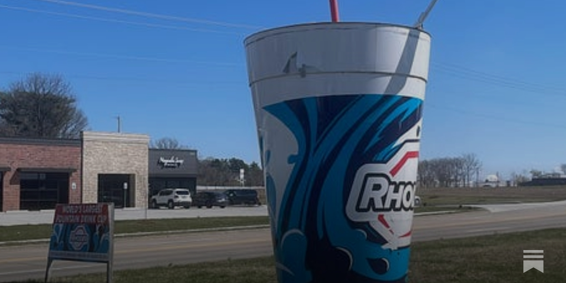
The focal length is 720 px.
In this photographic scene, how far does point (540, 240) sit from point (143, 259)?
9.65 meters

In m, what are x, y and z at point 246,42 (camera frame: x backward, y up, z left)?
(-4.88, 0.68, 0.25)

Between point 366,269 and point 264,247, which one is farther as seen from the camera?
point 264,247

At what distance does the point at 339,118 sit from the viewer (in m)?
4.52

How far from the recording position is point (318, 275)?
458 cm

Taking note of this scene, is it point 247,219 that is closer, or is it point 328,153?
point 328,153

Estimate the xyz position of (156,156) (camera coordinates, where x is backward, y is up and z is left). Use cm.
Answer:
(-6494, -139, 1144)

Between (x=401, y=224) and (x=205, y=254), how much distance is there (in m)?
14.0

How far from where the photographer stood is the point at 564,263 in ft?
37.2

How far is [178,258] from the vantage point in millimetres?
17031

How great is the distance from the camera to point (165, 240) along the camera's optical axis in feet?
81.1

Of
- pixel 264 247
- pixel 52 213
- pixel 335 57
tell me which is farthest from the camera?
pixel 52 213

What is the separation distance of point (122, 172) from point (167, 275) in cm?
4804

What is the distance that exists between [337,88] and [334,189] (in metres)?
0.63

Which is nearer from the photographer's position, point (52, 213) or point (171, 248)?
point (171, 248)

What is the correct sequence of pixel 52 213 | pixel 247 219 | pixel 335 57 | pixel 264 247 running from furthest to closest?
1. pixel 52 213
2. pixel 247 219
3. pixel 264 247
4. pixel 335 57

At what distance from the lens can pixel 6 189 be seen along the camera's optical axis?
167 feet

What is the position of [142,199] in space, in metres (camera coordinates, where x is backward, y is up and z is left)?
(-59.34, -4.78, 11.61)

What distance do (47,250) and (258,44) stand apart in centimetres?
1861

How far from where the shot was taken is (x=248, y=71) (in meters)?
4.94

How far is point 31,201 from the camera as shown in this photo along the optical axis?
52622 mm

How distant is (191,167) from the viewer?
221 ft

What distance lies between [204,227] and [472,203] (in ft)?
152
